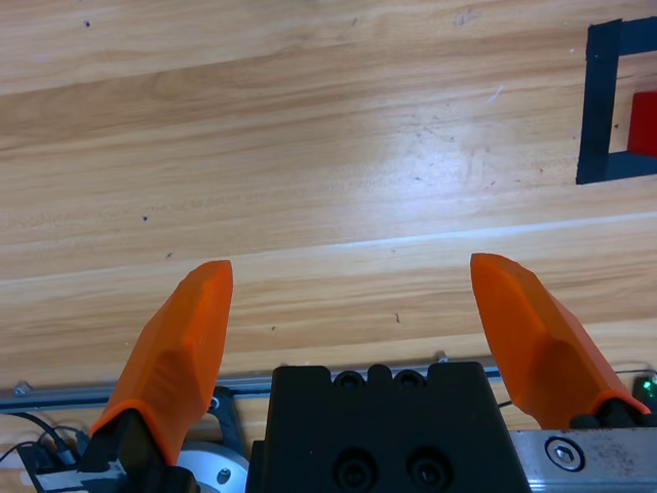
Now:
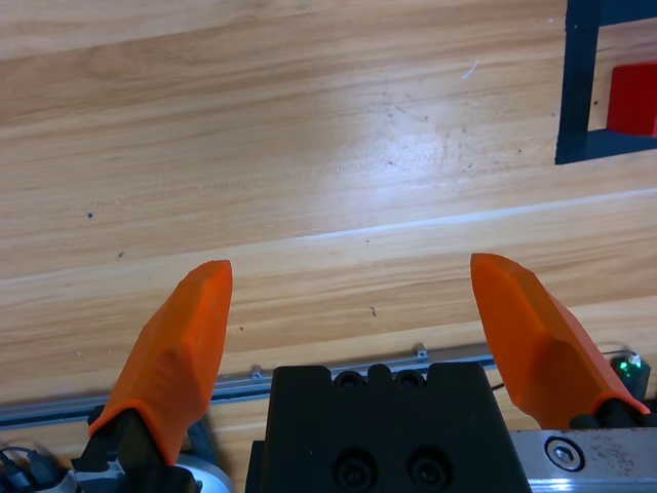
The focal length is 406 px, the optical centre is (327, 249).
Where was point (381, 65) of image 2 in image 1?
[411, 89]
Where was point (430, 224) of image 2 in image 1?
[454, 237]
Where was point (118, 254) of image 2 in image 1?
[167, 254]
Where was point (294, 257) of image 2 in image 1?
[324, 263]
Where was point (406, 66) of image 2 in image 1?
[434, 91]
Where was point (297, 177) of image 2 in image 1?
[330, 189]
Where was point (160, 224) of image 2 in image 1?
[205, 228]
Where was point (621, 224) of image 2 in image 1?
[643, 243]
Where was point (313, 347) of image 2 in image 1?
[339, 349]
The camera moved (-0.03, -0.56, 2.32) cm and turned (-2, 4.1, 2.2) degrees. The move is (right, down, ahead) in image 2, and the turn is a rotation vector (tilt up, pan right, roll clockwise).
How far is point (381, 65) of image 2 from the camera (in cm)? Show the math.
Same point in image 1: (411, 89)
Lens distortion: small
With the camera's turn undone = (411, 89) rotated by (2, -4.1, -2.2) degrees = (376, 72)
Disparity in y = 72 - 65 = 7 px, too small to triangulate
Depth ~ 24.9 cm
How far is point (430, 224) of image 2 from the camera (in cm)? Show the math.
Same point in image 1: (454, 237)
Lens distortion: small
With the camera's turn undone = (454, 237) rotated by (2, -4.1, -2.2) degrees = (422, 219)
Disparity in x = 422 - 430 = -8 px, too small to triangulate
Depth ~ 29.0 cm
